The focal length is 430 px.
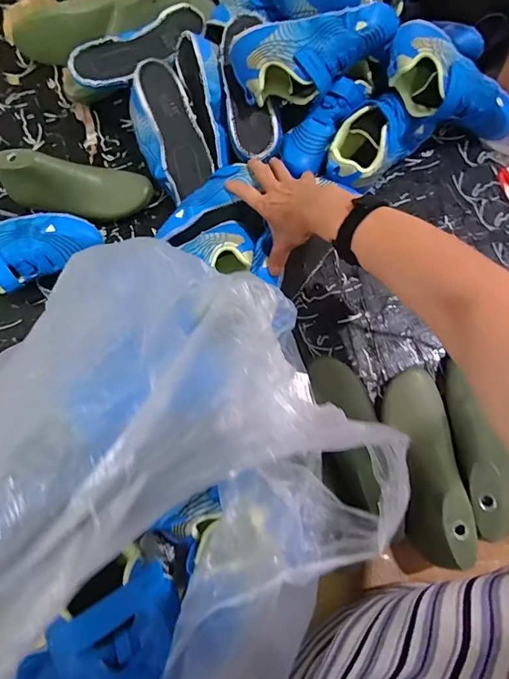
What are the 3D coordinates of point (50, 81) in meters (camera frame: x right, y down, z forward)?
(-0.336, -0.429, 0.714)

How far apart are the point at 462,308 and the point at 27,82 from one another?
0.783 meters

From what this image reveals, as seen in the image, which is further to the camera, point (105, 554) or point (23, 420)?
point (23, 420)

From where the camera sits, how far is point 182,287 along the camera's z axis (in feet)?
1.105

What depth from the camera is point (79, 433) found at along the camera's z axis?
8.31 inches

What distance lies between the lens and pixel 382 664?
239 millimetres

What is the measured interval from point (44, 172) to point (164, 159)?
15.9 centimetres

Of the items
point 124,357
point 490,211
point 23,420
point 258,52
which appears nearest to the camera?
point 23,420

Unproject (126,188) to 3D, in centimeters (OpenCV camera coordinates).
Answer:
(-18.1, -21.7, 61.5)

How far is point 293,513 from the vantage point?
1.286ft

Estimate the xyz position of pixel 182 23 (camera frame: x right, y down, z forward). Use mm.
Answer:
(-106, -473, 632)

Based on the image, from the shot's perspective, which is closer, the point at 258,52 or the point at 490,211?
the point at 258,52

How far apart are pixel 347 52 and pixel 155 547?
635 mm

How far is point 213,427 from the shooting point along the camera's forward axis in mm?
215

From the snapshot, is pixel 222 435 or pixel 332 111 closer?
pixel 222 435

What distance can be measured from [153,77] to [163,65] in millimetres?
23

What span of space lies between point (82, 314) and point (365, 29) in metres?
0.507

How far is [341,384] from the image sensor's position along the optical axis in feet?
1.725

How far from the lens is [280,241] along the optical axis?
505mm

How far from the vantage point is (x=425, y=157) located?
61.9cm

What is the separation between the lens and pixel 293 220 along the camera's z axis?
471 millimetres

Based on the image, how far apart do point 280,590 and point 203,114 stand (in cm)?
57.8

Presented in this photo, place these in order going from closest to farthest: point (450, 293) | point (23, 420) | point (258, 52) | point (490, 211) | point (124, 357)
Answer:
point (23, 420), point (124, 357), point (450, 293), point (258, 52), point (490, 211)
